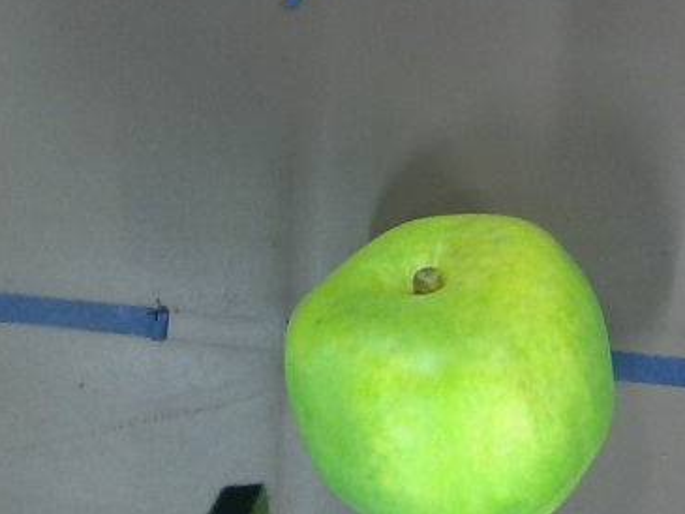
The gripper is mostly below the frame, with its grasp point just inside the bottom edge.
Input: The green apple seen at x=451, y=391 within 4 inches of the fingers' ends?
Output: yes
